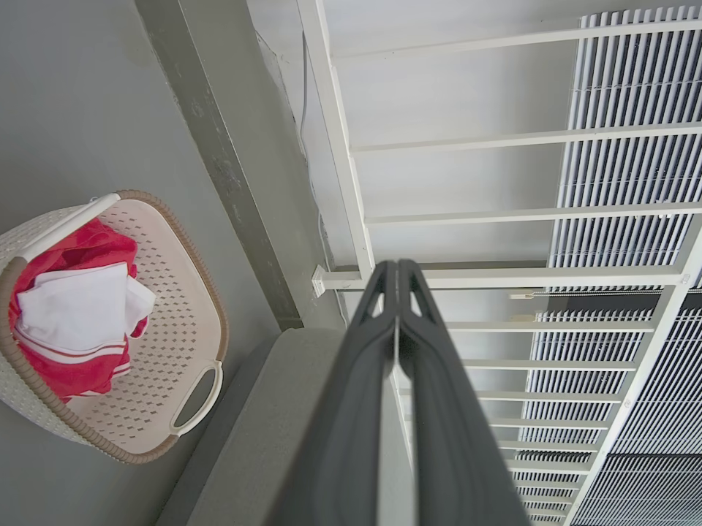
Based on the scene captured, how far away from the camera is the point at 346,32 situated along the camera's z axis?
2.774 feet

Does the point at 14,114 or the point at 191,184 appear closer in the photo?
the point at 14,114

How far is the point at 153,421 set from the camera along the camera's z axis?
0.467 meters

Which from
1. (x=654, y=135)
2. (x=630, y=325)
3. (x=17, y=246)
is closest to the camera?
(x=17, y=246)

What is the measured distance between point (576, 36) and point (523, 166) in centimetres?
44.2

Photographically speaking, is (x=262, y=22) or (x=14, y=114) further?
(x=262, y=22)

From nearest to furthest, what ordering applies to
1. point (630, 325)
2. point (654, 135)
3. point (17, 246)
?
point (17, 246), point (654, 135), point (630, 325)

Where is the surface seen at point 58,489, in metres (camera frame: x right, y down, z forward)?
(-0.359, 0.279, 0.448)

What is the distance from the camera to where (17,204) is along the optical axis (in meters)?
0.416

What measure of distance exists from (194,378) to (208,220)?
335mm

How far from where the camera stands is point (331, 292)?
1.215 metres

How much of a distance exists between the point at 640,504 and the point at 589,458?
0.629 meters

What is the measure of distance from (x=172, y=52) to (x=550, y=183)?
0.970 meters

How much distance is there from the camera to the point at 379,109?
0.970m

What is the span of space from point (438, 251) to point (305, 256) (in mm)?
454

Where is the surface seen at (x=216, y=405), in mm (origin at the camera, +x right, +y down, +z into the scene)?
(-260, 278, 718)

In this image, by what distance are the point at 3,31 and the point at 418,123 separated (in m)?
0.828

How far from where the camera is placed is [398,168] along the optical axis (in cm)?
106.0

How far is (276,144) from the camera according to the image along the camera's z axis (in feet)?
2.828

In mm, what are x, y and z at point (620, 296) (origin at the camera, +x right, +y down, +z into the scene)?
(779, 98, 953)

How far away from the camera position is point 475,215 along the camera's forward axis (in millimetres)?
839

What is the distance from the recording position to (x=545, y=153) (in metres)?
0.933

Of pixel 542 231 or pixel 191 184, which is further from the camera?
pixel 542 231
